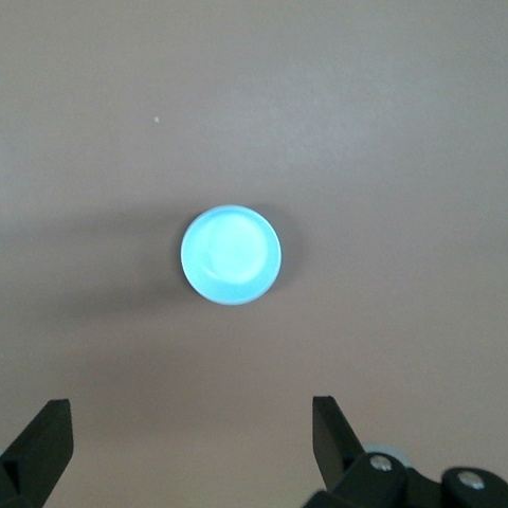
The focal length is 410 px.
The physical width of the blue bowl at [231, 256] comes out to five inches.
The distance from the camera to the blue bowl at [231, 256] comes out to twenty-one inches.
